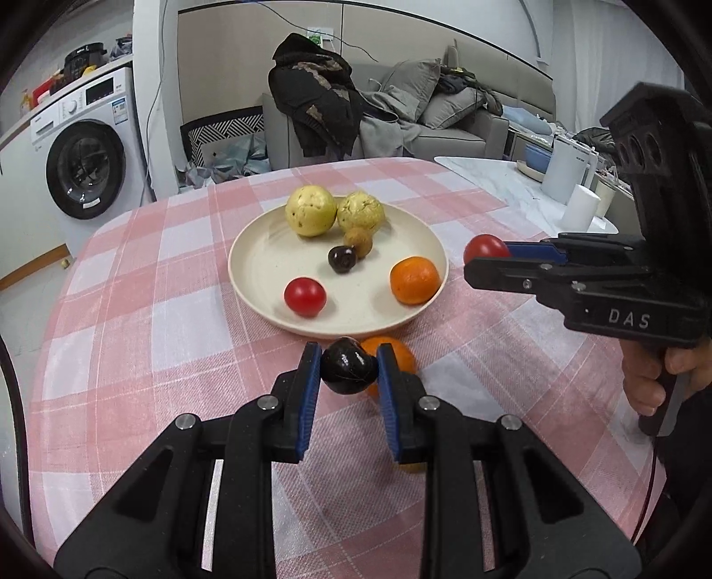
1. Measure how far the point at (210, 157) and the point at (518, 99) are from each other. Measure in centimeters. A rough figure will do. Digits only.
298
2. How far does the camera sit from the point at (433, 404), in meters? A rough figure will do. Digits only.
0.08
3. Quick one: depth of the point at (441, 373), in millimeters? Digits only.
180
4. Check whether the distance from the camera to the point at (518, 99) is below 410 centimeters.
yes
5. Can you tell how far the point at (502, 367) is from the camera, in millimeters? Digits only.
181
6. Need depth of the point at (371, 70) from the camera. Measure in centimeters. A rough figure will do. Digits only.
150
